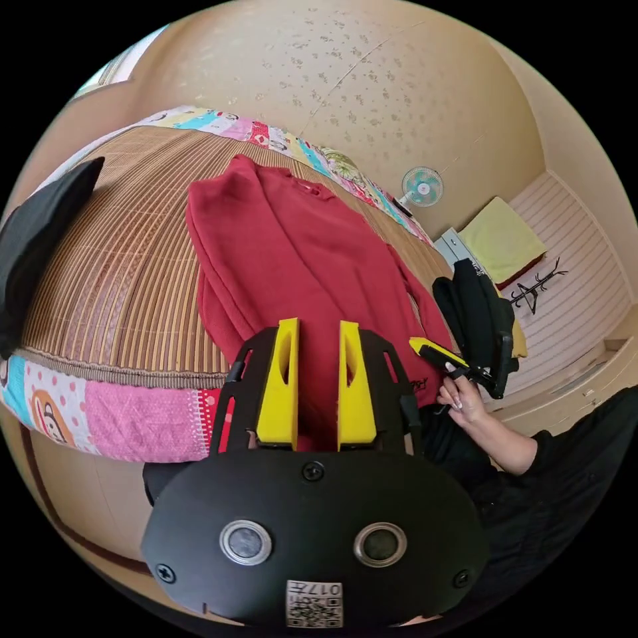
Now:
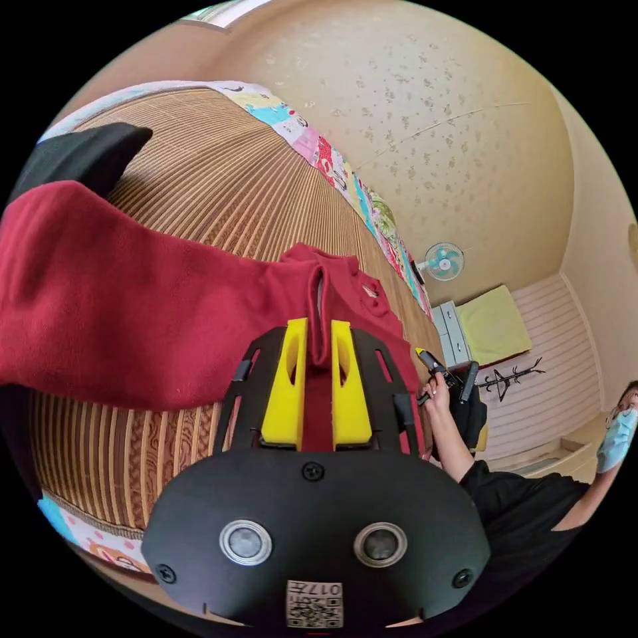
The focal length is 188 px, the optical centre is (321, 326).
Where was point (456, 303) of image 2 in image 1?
[456, 229]
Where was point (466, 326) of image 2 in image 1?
[474, 248]
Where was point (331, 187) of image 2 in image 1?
[267, 151]
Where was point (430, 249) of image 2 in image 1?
[404, 179]
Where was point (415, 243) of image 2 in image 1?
[388, 180]
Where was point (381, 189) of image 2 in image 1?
[330, 142]
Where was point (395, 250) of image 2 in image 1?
[364, 188]
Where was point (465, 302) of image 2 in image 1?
[465, 225]
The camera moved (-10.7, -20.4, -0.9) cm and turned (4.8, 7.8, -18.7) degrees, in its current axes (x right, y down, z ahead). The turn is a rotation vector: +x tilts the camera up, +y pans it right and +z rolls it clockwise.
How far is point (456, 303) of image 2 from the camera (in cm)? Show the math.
Match in image 1: (456, 229)
Lens distortion: too large to triangulate
Estimated depth: about 251.5 cm
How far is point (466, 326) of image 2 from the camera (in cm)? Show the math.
Match in image 1: (474, 248)
Lens distortion: too large to triangulate
Estimated depth: about 226.6 cm
